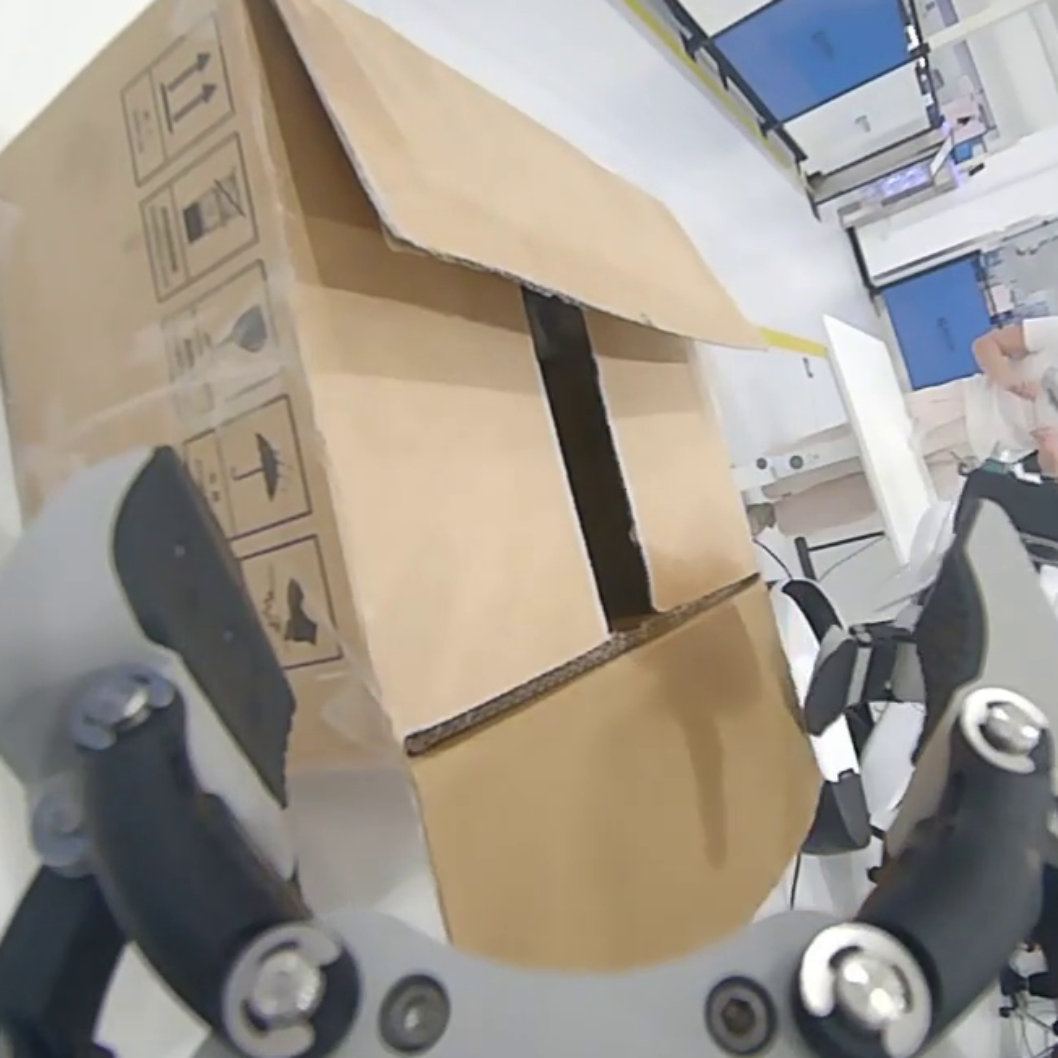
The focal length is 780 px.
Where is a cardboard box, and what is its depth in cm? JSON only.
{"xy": [275, 245], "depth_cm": 20.6}
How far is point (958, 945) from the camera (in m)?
0.063
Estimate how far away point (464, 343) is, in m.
0.259
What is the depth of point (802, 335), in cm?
431.7
